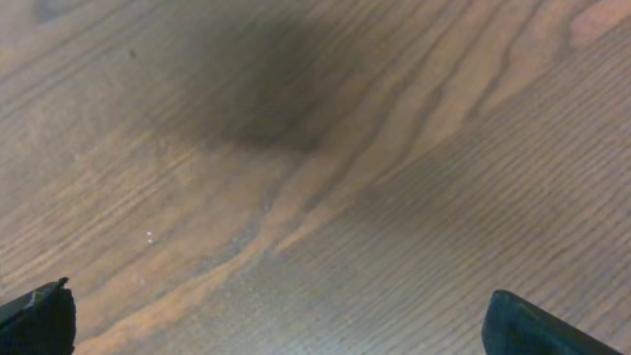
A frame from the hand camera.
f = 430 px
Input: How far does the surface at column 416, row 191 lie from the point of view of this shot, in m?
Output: 0.261
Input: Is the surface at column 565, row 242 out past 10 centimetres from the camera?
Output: Yes.
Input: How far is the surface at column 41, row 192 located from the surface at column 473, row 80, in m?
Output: 0.298
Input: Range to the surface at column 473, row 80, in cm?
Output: 27.1
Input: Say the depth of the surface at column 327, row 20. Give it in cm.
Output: 28.7
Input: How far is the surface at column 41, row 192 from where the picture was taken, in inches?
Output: 11.0
